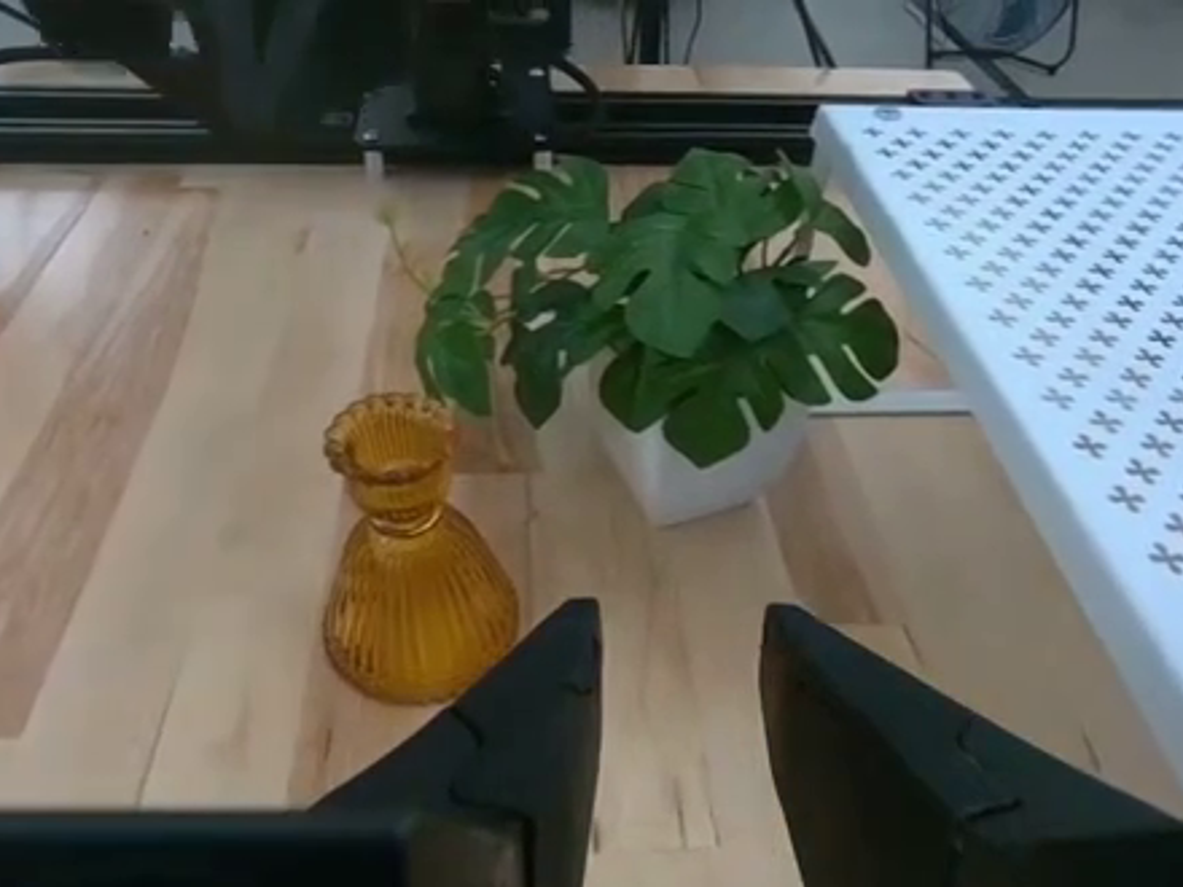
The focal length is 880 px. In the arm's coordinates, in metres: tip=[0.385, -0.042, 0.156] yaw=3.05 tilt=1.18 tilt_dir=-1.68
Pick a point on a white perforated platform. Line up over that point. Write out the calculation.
White perforated platform: pixel (1176, 272)
Going straight down, the gripper lands: below the image
Error right in the image ≈ 0.152 m
Error up in the image ≈ 0.155 m
Image right, in the arm's axes = (cos(yaw), sin(yaw)) = (cos(3.05), sin(3.05)) = (-0.996, 0.091)
Image up, in the arm's axes = (-sin(yaw), cos(yaw)) = (-0.091, -0.996)
Move = error right × image right + error up × image up = 0.152 × (-0.996, 0.091) + 0.155 × (-0.091, -0.996) = (-0.165, -0.141) m
New position = tip + move = (0.385, -0.042) + (-0.165, -0.141) = (0.220, -0.183) m
Length of the move = √((-0.165)² + (-0.141)²) = 0.217 m
Lined up before the move (within 0.02 m)? 0.217 ≥ 0.02, so no
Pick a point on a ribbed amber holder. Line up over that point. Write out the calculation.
Ribbed amber holder: pixel (423, 595)
Going straight down, the gripper lands: below the image
Error right in the image ≈ -0.063 m
Error up in the image ≈ 0.118 m
Image right, in the arm's axes = (cos(yaw), sin(yaw)) = (cos(3.05), sin(3.05)) = (-0.996, 0.091)
Image up, in the arm's axes = (-sin(yaw), cos(yaw)) = (-0.091, -0.996)
Move = error right × image right + error up × image up = -0.063 × (-0.996, 0.091) + 0.118 × (-0.091, -0.996) = (0.052, -0.123) m
New position = tip + move = (0.385, -0.042) + (0.052, -0.123) = (0.437, -0.165) m
Length of the move = √(0.052² + (-0.123)²) = 0.134 m
Lined up before the move (within 0.02 m)? 0.134 ≥ 0.02, so no
